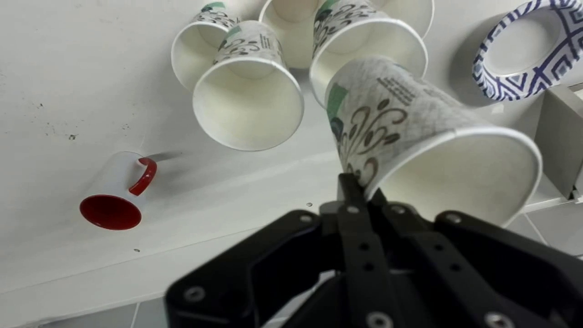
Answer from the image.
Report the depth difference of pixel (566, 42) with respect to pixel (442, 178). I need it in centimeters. 28 cm behind.
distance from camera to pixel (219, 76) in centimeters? Roughly 27 cm from the viewpoint.
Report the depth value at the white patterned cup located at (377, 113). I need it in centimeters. It's 16 cm away.
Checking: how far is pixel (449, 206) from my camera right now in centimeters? That's 18 cm.
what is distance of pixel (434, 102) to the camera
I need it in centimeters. About 15 cm.
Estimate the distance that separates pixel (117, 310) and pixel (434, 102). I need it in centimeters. Somewhere around 81 cm.
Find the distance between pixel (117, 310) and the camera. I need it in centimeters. 73 cm from the camera.
